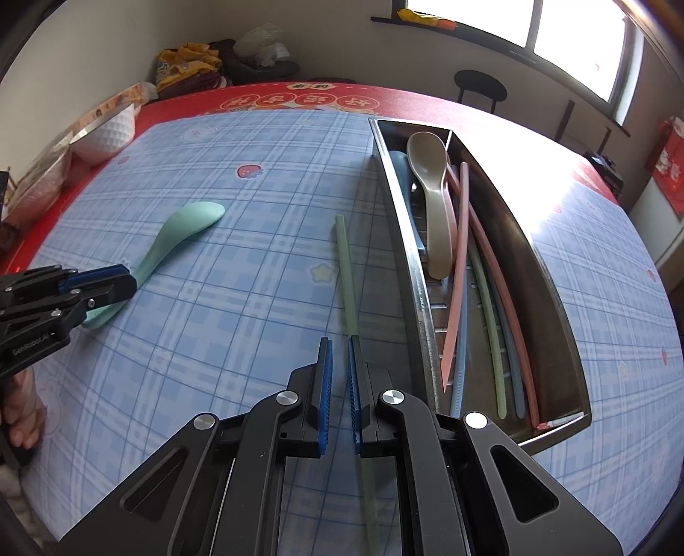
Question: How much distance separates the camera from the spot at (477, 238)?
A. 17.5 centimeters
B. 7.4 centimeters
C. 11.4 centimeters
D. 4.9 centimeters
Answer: A

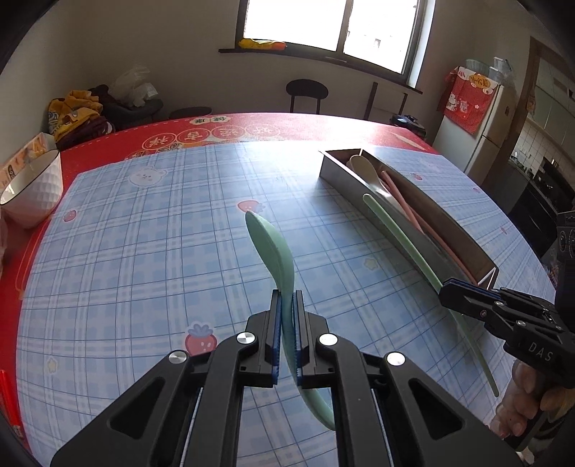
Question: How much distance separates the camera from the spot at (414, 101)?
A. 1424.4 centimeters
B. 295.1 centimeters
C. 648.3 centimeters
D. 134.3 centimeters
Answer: D

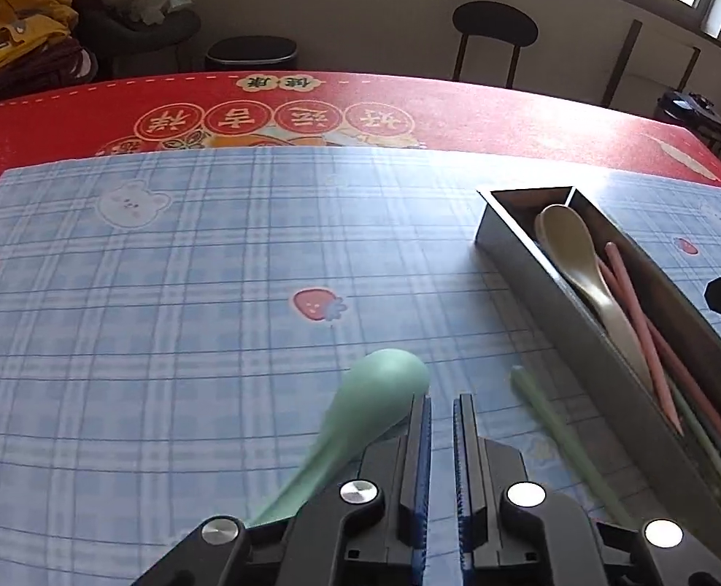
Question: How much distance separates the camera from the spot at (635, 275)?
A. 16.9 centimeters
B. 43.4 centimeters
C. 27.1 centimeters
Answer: C

